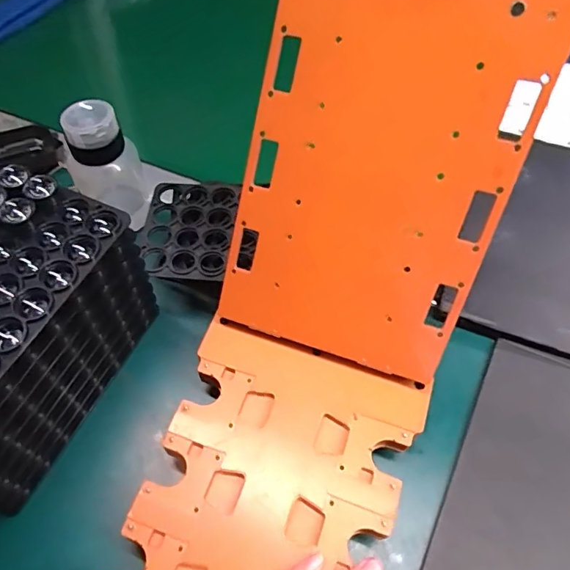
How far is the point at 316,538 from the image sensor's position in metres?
0.30

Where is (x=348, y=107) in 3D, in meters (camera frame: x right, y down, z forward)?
(0.037, -0.108, 0.309)

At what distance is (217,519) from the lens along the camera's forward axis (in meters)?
0.30

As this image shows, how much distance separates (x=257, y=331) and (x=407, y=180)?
0.15m

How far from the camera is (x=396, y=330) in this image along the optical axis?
33.6 cm

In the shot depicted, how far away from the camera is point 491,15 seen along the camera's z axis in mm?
277

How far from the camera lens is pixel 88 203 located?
1.065ft

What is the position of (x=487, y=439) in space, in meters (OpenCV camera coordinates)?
(0.149, 0.115, 0.365)

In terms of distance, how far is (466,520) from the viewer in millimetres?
330

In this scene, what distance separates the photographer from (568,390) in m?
0.39

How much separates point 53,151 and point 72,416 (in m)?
0.29

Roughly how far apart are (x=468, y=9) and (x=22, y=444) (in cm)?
37.6

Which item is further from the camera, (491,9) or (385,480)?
(385,480)

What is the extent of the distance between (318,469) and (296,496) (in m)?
0.02

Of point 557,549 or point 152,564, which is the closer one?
point 152,564

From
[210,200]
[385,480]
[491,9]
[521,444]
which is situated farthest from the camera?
[210,200]

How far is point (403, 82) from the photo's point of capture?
29.6 cm

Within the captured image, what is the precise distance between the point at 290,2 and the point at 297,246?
0.472ft

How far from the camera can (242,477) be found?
31.3 centimetres

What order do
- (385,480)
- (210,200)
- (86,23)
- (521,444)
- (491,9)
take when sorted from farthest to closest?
(86,23) > (210,200) > (521,444) > (385,480) > (491,9)

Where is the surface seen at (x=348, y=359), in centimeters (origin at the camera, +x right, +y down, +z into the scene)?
(4.5, 5.5, 35.4)

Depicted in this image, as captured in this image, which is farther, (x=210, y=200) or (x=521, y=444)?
(x=210, y=200)

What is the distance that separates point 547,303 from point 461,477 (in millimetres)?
165
